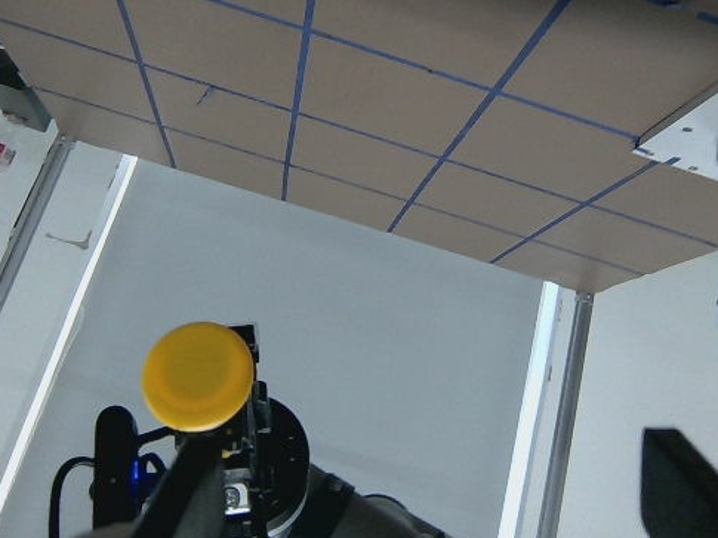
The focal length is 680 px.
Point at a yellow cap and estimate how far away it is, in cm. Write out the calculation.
Location: (199, 377)
Edge pixels: (157, 417), (239, 335)
Size in the image = √((239 − 157)² + (417 − 335)²) = 116 px
Physical size ≈ 4.4 cm
Depth = focal length × physical size ÷ size in the image = 680 × 4.4 ÷ 116 = 25.8 cm
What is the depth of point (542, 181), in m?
1.056
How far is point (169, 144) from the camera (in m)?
1.336
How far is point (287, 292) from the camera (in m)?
2.566
